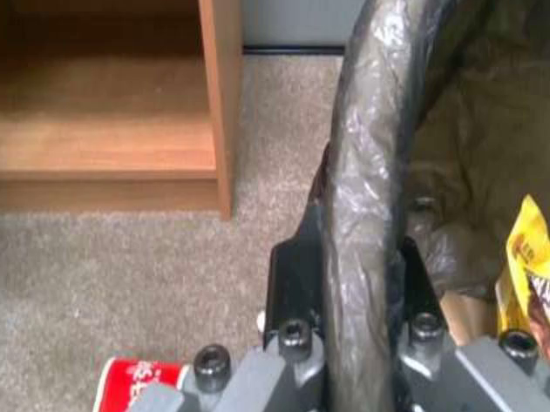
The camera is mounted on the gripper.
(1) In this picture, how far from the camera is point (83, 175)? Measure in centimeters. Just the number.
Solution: 54.0
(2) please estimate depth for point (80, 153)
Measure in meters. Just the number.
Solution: 0.555
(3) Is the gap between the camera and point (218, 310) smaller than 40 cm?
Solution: no
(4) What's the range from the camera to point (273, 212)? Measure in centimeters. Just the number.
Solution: 57.9
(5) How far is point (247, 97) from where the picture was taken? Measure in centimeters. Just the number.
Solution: 71.5
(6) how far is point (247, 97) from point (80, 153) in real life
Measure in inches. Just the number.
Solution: 10.5
